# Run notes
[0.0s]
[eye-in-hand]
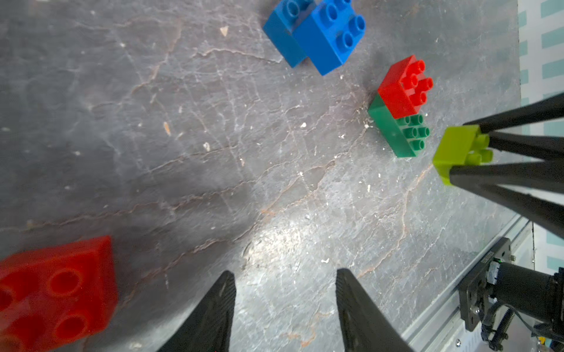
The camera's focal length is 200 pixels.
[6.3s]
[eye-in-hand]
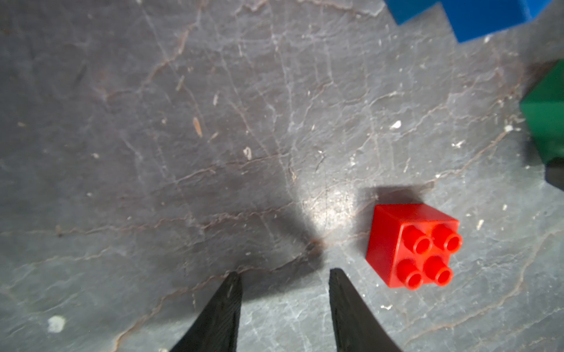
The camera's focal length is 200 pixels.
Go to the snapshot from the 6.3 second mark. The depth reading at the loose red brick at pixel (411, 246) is 0.085 m.
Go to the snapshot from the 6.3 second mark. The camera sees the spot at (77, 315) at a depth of 0.085 m.
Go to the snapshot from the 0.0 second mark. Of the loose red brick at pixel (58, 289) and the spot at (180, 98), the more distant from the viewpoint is the spot at (180, 98).
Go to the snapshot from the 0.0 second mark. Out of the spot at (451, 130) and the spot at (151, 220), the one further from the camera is the spot at (451, 130).
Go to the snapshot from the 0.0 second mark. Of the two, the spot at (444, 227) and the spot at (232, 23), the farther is the spot at (444, 227).
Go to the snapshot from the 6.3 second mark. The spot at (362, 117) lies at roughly 0.090 m from the camera.
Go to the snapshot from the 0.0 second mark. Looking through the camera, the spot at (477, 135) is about 0.138 m away.
